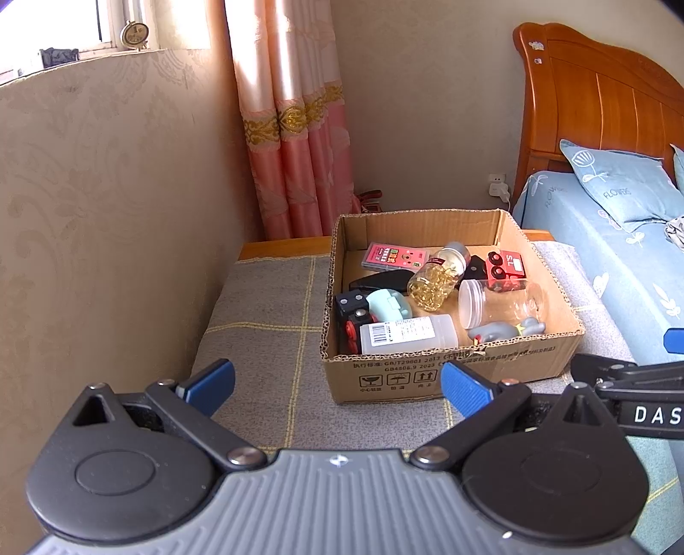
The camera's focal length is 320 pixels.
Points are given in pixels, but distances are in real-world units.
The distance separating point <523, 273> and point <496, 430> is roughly 35 cm.
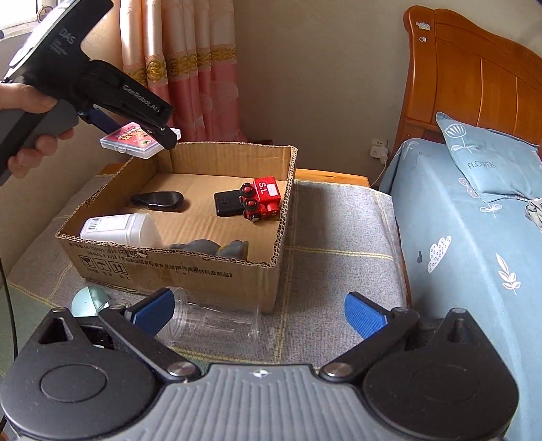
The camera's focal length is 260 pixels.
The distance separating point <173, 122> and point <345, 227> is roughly 53 cm.
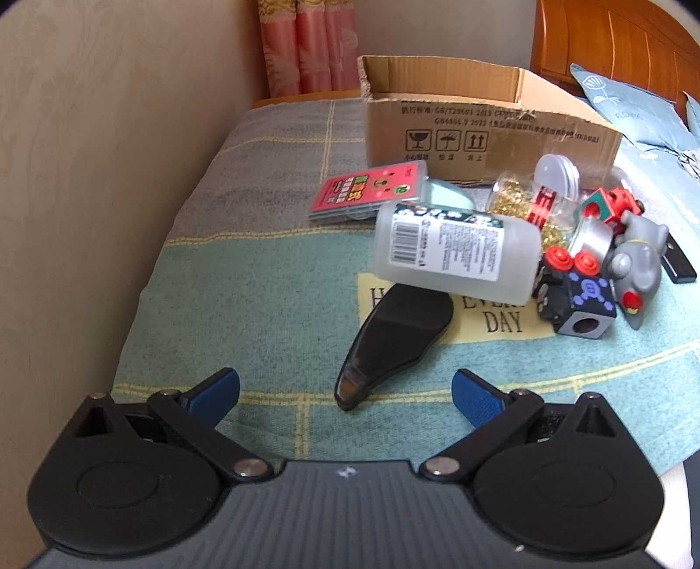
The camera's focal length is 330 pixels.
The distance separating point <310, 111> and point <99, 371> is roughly 38 cm.
